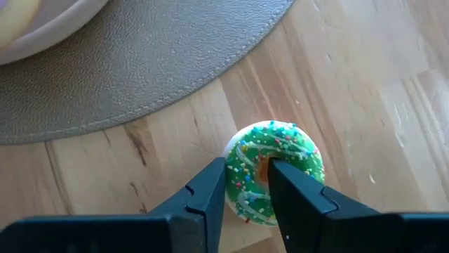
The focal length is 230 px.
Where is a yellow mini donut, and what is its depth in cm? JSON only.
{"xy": [15, 16], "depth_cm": 8.1}
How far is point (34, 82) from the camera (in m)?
0.115
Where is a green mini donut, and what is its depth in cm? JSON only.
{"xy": [270, 139], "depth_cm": 10.0}
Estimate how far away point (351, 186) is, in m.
0.119
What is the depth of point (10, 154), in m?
0.109
